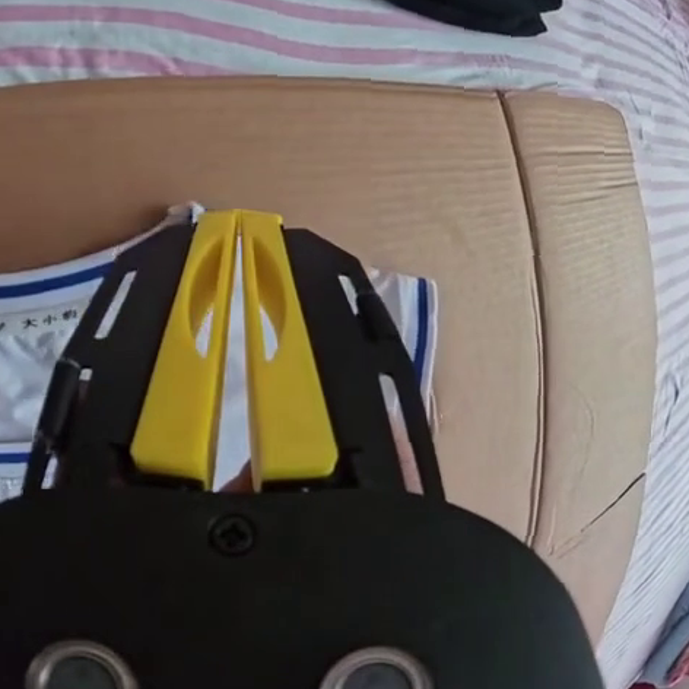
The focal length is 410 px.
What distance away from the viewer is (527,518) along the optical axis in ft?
1.403

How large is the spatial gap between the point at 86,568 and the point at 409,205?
1.054 ft

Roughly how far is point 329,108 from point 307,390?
276mm

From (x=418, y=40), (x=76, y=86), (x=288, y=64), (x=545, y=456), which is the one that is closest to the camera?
(x=76, y=86)

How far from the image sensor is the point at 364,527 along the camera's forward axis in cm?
5.8

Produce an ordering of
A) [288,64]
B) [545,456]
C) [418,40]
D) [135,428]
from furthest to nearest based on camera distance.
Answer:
1. [545,456]
2. [418,40]
3. [288,64]
4. [135,428]

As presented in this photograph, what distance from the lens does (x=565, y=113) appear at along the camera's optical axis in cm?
42.4

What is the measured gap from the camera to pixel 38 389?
20.1 cm

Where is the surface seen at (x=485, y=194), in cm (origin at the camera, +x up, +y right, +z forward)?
(12.8, 13.6, 36.2)

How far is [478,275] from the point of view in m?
0.362

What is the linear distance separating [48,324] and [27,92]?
159mm

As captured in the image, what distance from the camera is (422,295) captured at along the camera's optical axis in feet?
1.039

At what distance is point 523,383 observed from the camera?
0.401 m

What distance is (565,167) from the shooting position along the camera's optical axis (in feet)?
1.380

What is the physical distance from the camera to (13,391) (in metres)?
0.194

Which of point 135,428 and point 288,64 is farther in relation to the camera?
point 288,64

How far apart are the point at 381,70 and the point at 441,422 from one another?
12.13 inches

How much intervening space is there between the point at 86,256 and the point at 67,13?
0.638 ft

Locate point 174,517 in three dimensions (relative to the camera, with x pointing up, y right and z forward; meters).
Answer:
(-0.025, -0.021, 0.052)

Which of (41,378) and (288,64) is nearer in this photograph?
(41,378)

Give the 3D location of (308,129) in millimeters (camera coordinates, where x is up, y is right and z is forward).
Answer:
(156, -21, 274)

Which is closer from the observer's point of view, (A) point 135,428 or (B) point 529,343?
(A) point 135,428

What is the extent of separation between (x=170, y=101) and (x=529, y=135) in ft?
1.204
